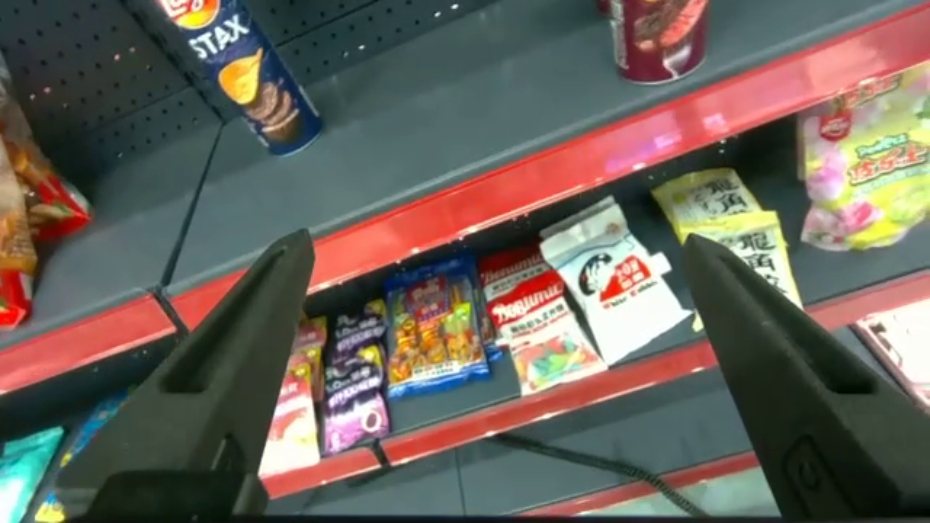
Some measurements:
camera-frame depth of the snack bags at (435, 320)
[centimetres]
Around 77.6 cm.

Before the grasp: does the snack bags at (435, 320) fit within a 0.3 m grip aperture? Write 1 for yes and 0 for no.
1

